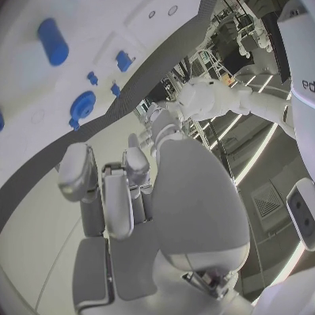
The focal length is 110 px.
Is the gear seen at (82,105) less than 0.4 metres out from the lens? Yes.
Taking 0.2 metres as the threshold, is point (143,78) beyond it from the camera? Yes.
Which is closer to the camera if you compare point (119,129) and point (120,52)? Looks like point (120,52).
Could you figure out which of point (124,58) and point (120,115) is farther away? Point (120,115), by depth.
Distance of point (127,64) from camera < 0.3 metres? Yes.
